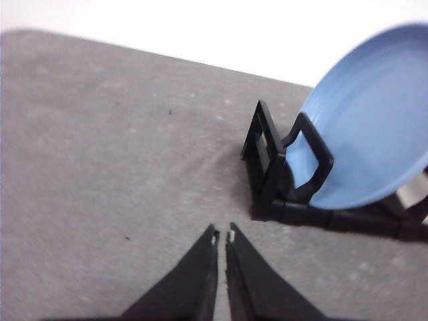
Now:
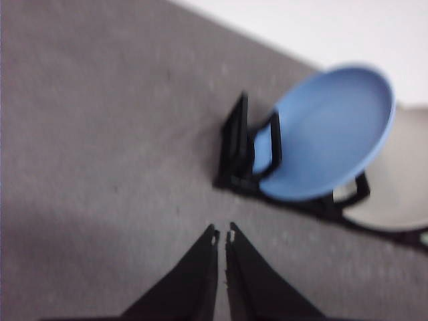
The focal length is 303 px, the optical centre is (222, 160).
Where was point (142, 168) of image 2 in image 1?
[157, 209]
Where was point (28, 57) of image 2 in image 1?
[10, 114]
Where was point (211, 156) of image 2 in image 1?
[239, 183]
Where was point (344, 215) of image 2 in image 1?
[426, 222]
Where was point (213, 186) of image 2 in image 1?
[252, 217]
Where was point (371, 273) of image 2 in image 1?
out of view
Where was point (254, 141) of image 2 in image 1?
[286, 158]
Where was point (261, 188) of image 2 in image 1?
[313, 205]
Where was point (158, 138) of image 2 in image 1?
[171, 174]
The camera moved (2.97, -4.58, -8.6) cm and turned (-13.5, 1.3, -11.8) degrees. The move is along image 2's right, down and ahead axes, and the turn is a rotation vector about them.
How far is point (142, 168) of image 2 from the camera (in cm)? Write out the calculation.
Match in image 1: (157, 209)
Lens distortion: small
Corrected for the turn = (157, 209) rotated by (13.5, -1.3, 11.8) degrees = (149, 123)
Parallax in y = 123 - 168 = -45 px
Pixels from centre = 123 - 160 = -37 px
Depth = (focal length · move down - pixels from centre · move ahead) / parallax = (303 · (-4.58) - (-37) · (-8.6)) / (-45) = (-1387.74 - 318.2) / (-45) = -1705.94 / (-45) = 37.9 cm
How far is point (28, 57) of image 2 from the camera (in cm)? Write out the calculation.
Match in image 1: (10, 114)
Lens distortion: small
Corrected for the turn = (10, 114) rotated by (13.5, -1.3, 11.8) degrees = (4, -14)
Parallax in y = -14 - 57 = -71 px
Pixels from centre = -14 - 160 = -174 px
Depth = (focal length · move down - pixels from centre · move ahead) / parallax = (303 · (-4.58) - (-174) · (-8.6)) / (-71) = (-1387.74 - 1496.4) / (-71) = -2884.14 / (-71) = 40.6 cm
